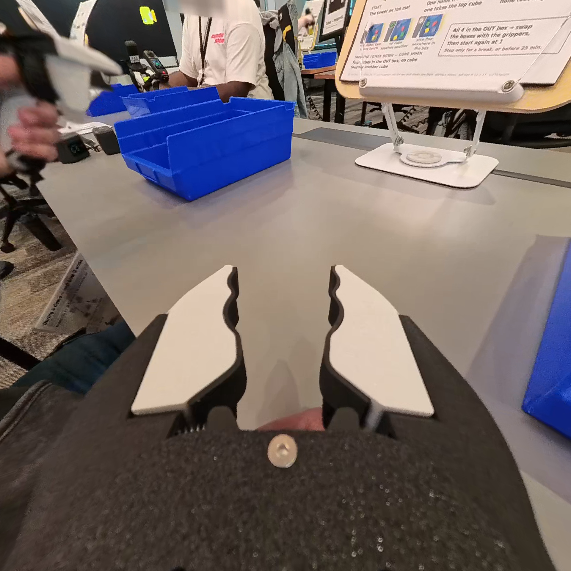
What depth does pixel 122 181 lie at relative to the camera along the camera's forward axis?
52.0 centimetres

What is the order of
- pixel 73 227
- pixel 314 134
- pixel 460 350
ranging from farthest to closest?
pixel 314 134 → pixel 73 227 → pixel 460 350

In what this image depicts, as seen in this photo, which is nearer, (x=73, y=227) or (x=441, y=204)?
(x=441, y=204)

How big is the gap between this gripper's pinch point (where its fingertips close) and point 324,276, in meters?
0.130

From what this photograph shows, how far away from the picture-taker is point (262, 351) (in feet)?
0.672

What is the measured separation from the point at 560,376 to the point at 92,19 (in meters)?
4.396

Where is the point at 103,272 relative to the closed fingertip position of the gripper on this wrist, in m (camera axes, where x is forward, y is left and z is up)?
(0.153, 0.224, 0.006)

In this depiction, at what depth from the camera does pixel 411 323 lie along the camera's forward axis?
0.087m

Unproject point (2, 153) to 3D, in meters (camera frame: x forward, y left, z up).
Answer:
(0.256, 0.303, 0.141)

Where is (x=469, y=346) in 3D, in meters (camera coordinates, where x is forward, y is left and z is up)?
(0.196, -0.150, -0.050)

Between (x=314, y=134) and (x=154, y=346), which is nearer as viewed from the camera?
(x=154, y=346)

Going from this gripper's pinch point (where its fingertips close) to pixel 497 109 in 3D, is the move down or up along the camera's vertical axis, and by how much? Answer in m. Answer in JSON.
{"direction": "up", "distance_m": 0.217}

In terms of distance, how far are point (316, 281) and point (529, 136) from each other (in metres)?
1.890

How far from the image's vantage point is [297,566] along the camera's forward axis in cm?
3.6

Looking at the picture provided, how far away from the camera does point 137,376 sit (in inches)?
2.67

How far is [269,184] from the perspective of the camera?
17.78 inches

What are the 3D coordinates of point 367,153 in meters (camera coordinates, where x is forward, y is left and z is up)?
(0.525, -0.179, 0.288)

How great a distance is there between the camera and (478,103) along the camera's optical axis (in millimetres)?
313

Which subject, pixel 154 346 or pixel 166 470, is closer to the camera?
pixel 166 470

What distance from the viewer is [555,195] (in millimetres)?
354

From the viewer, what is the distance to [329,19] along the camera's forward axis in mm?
1151

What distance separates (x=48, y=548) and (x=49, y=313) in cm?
74.1

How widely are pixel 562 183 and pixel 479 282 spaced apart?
31.8cm

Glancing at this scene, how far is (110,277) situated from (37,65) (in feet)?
0.688

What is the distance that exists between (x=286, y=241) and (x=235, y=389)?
0.862 ft

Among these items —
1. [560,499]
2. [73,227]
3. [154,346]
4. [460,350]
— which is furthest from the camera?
[73,227]

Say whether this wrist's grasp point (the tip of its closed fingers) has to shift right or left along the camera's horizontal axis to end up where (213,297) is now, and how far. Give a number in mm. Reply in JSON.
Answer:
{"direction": "left", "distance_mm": 29}
